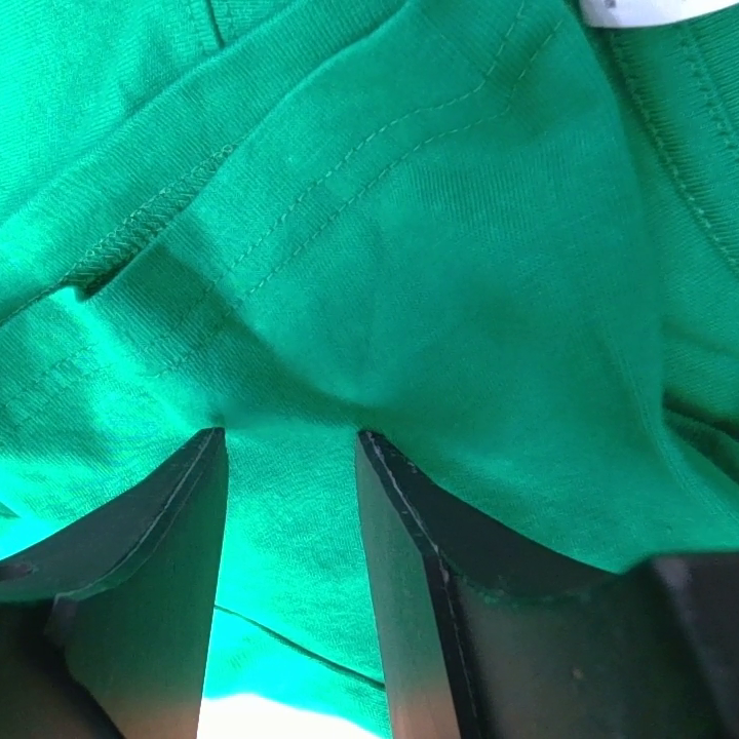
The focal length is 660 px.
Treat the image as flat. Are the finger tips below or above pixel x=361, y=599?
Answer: In the image, the finger tips are above pixel x=361, y=599.
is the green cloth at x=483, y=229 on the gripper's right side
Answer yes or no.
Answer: Yes.
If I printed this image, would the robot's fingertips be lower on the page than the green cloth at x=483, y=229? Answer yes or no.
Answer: Yes.
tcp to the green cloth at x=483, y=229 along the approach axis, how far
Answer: Depth-wise, along the approach, the green cloth at x=483, y=229 lies in front of the fingers by 1.1 cm.
